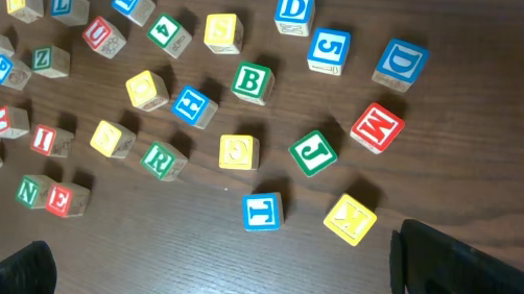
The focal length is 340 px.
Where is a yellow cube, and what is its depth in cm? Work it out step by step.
Position in the image: (350, 219)
Endpoints: (339, 234), (361, 204)
Apparent size = sqrt((361 - 339)^2 + (234 - 204)^2) = 37 px
True size: about 3.0 cm
Distance from the camera = focal length * true size / apparent size = 340 * 3.0 / 37 = 27.6 cm
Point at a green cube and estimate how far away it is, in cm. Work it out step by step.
Position in the image: (255, 78)
Endpoints: (247, 100), (259, 65)
Apparent size = sqrt((259 - 247)^2 + (100 - 65)^2) = 37 px
True size: about 3.3 cm
Distance from the camera = focal length * true size / apparent size = 340 * 3.3 / 37 = 30.3 cm
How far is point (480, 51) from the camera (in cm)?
27.7
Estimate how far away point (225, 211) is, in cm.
33.1
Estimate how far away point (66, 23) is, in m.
0.419
